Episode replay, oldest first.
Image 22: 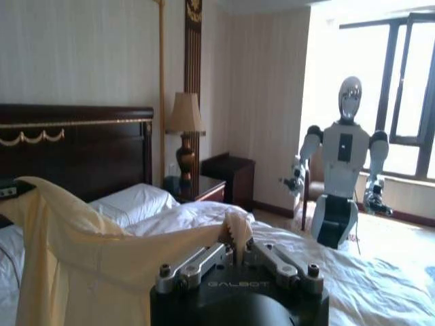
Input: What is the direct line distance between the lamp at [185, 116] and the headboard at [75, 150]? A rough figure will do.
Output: 1.0 m
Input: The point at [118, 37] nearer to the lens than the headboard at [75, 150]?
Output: No
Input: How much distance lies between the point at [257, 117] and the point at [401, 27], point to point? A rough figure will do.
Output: 2.5 m
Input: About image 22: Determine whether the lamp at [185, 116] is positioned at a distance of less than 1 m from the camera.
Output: No
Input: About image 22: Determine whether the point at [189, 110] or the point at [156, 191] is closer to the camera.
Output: The point at [156, 191]
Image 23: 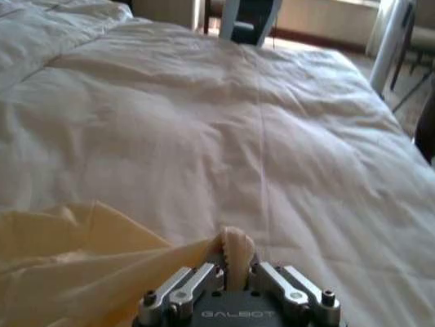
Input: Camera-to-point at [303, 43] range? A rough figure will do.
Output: 3.9 m
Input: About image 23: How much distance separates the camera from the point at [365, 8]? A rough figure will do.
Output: 3.7 m
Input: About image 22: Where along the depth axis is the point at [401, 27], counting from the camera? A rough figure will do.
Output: 3.5 m
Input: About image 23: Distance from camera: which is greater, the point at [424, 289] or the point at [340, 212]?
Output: The point at [340, 212]
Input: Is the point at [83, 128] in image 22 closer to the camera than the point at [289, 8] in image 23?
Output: Yes
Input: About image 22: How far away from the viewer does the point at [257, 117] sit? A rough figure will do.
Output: 3.5 m
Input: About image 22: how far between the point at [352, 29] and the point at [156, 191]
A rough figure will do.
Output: 3.8 m
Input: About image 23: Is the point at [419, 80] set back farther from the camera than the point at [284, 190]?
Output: Yes
